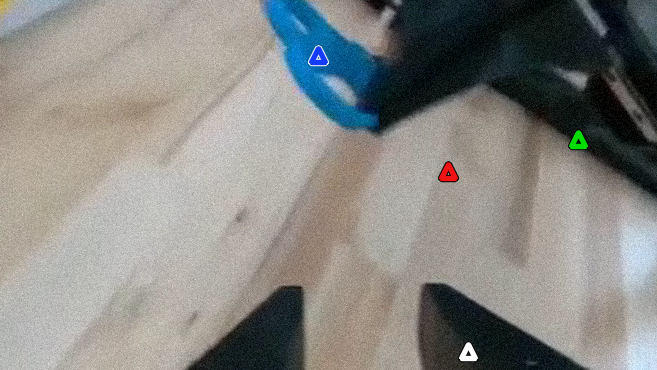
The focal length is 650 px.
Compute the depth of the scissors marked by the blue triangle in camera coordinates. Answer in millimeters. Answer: 212 mm
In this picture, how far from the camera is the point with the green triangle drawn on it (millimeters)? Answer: 632 mm
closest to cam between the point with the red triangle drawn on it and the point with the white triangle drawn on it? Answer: the point with the white triangle drawn on it
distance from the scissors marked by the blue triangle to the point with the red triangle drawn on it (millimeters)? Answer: 307 mm
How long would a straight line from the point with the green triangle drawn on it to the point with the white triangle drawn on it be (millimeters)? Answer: 599 mm
